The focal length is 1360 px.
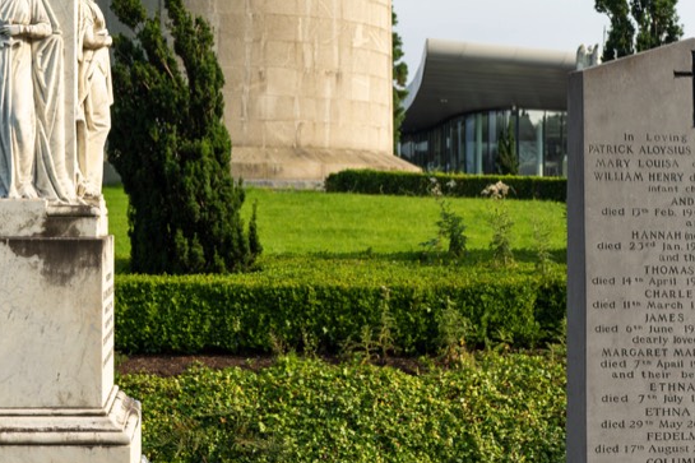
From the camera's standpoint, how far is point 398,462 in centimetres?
929

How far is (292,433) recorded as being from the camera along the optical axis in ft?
30.9

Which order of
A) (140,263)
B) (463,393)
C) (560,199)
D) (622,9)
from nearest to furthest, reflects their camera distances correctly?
(463,393), (140,263), (622,9), (560,199)

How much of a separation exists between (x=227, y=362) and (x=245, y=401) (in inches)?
65.4

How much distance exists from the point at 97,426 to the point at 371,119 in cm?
1936

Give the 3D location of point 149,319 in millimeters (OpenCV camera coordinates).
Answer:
(-1702, 755, 11707)

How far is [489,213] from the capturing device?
19.3 meters

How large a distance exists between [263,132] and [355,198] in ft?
10.9

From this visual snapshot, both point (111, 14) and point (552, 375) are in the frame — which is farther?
point (111, 14)

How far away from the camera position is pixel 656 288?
21.4 feet

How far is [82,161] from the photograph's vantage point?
6.17 m

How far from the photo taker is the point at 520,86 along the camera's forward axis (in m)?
41.3

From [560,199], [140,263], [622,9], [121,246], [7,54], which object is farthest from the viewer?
[560,199]

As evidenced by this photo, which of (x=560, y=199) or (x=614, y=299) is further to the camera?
(x=560, y=199)

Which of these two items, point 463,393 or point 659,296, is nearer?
point 659,296

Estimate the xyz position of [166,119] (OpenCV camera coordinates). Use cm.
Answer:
(-176, -109, 1311)

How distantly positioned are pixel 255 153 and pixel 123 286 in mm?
11522

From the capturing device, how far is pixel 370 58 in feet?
80.6

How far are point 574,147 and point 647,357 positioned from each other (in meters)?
1.05

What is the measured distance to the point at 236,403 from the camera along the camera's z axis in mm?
9826

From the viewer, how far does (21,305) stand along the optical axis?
5.87 meters

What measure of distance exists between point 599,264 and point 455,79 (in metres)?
34.4

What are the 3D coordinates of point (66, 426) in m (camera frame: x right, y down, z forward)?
(-1.20, 0.83, 5.84)
